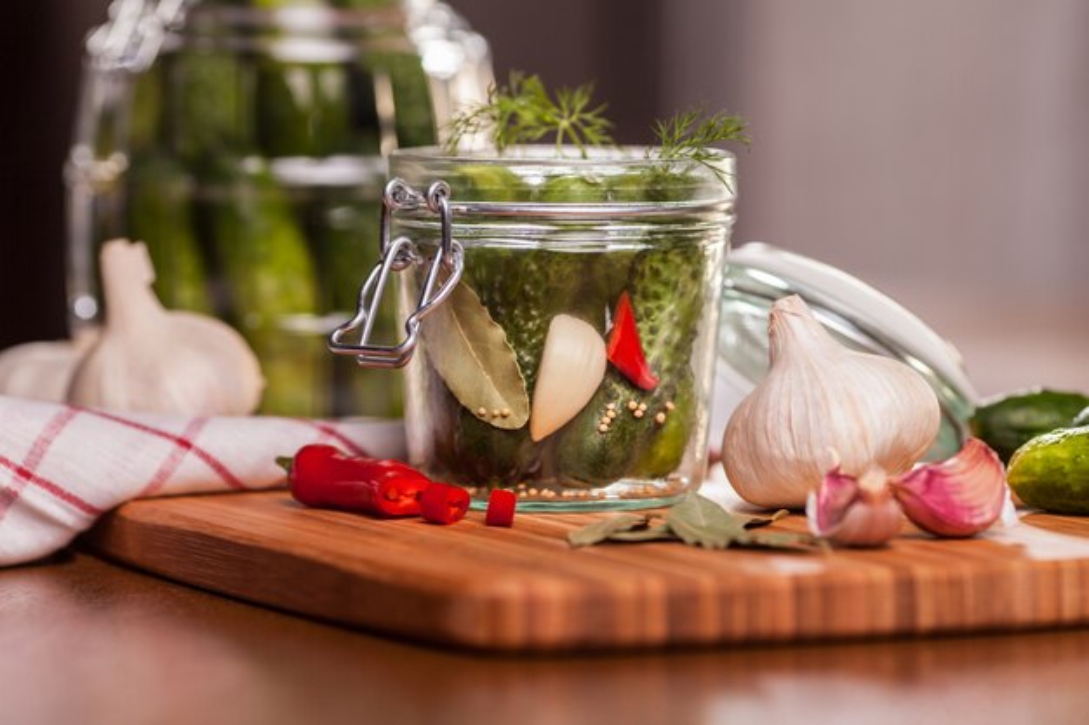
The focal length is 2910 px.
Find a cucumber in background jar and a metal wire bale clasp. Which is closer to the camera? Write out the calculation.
Cucumber in background jar: at (267, 282), depth: about 94.0 cm
Metal wire bale clasp: at (400, 263), depth: about 80.1 cm
Comparison: 80.1 < 94.0
Answer: metal wire bale clasp
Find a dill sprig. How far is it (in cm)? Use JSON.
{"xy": [533, 117], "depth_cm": 82.7}
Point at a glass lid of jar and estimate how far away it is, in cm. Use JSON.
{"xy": [841, 319], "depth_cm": 85.8}
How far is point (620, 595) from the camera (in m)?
0.675
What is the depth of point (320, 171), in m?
0.949
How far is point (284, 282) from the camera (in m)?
0.941
